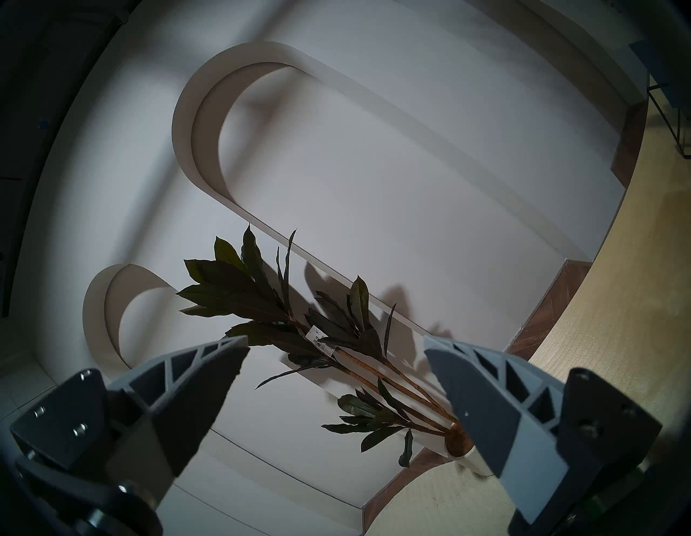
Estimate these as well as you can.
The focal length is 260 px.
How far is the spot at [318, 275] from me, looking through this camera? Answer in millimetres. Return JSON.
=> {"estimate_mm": 1199}
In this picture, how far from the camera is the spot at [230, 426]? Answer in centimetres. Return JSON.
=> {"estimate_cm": 151.6}
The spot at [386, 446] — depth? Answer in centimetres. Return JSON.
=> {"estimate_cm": 146.0}
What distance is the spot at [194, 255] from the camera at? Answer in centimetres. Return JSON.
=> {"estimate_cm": 121.5}
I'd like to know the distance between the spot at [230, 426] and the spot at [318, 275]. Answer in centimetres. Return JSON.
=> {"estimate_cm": 116.8}
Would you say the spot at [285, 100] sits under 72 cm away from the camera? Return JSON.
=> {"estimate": false}
